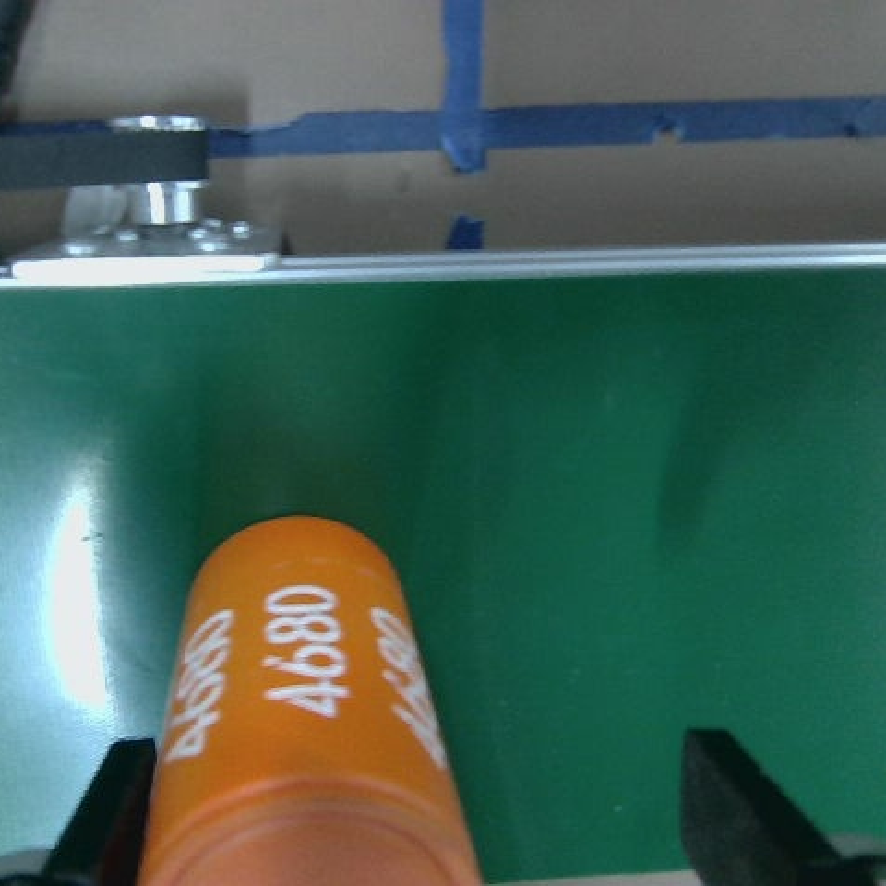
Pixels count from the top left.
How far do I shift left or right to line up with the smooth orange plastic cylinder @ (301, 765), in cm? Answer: left: 1.8
